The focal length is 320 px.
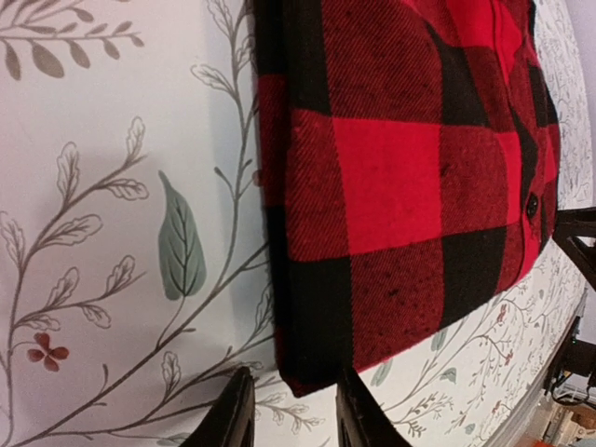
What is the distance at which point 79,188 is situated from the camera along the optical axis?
68mm

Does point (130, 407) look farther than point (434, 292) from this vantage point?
No

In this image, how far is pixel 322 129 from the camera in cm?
8.0

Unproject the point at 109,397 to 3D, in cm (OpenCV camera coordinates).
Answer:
(-5.6, 5.4, 7.4)

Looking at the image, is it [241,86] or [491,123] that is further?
[491,123]

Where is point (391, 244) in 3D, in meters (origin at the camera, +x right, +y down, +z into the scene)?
(0.029, 0.008, 0.094)

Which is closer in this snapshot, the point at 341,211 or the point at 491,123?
the point at 341,211

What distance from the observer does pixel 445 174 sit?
0.099m

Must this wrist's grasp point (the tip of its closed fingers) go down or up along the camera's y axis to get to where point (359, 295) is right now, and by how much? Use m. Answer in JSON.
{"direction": "up", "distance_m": 0.029}

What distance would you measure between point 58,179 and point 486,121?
5.70 inches

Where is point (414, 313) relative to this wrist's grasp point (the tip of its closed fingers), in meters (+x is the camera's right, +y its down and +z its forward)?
(0.041, -0.019, 0.007)

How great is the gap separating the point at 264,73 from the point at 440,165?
2.50 inches

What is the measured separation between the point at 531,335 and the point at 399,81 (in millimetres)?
325

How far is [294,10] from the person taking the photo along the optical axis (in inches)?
2.86

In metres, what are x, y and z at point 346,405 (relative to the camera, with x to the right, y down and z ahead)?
(0.014, 0.050, 0.075)

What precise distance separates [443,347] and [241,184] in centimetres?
14.5

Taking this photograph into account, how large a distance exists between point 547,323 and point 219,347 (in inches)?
15.86

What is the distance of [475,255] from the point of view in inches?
4.27

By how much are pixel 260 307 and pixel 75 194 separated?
0.210ft

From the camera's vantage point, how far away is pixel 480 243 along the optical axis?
108 mm

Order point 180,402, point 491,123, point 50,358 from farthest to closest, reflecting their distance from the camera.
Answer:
point 491,123, point 180,402, point 50,358

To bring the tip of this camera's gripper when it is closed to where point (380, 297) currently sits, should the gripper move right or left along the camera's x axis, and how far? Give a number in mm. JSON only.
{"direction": "right", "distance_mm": 26}

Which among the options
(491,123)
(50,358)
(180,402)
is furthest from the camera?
(491,123)

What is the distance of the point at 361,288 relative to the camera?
0.298 feet

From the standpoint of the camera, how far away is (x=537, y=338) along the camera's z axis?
0.277 m

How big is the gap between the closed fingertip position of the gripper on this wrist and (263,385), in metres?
0.014

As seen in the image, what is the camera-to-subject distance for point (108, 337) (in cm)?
7.4
